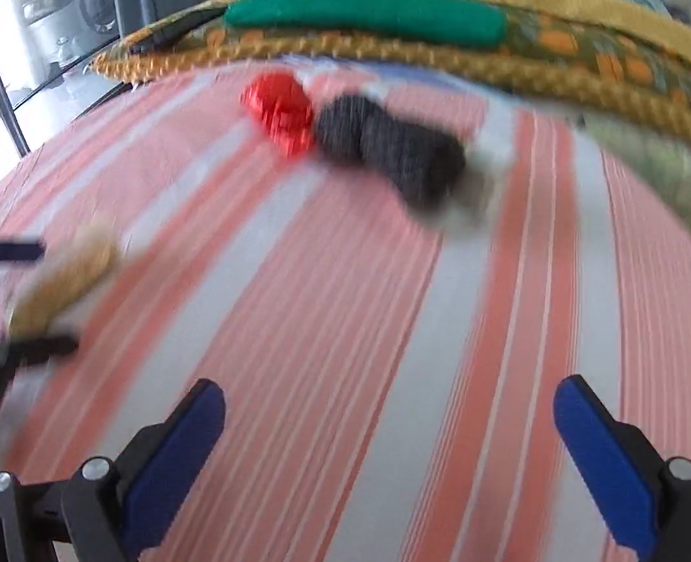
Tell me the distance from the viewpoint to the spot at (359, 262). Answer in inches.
8.3 in.
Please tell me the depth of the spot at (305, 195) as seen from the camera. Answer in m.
0.248 m.
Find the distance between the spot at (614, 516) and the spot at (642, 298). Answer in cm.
17.5 cm.
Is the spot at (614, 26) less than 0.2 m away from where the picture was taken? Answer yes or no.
No.
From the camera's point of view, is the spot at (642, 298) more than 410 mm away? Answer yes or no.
No.
